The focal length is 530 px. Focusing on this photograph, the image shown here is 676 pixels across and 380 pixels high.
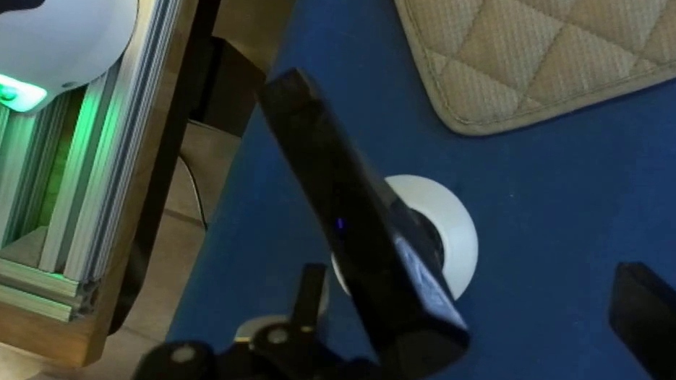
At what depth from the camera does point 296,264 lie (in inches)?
14.51

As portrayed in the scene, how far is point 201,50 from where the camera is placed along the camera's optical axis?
568 mm

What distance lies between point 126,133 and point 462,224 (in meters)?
0.29

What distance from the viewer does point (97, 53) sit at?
0.43 meters

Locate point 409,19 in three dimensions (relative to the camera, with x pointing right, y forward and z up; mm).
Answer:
(48, 353, 112)

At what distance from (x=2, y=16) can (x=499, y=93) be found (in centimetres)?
31.5

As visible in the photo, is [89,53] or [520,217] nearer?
[520,217]

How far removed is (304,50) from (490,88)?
0.419ft

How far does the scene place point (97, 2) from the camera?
0.40m

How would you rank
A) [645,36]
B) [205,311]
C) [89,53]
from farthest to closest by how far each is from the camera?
1. [89,53]
2. [205,311]
3. [645,36]

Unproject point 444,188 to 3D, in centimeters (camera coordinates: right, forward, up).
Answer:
(7.2, 35.4, 0.1)

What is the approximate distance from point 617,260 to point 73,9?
40.5 cm

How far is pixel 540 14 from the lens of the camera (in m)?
0.34

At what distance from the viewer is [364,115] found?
1.190 feet

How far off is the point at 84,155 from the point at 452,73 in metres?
0.31

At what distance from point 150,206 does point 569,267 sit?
39.1 centimetres

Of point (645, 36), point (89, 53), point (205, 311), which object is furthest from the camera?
point (89, 53)

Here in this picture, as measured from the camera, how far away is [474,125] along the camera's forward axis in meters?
0.35

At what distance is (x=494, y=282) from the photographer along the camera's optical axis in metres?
0.35

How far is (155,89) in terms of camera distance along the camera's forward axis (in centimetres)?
48.4

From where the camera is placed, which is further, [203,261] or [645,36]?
[203,261]

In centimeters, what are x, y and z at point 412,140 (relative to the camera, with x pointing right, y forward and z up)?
(5.1, 35.9, 3.3)

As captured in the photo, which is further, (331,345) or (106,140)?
(106,140)
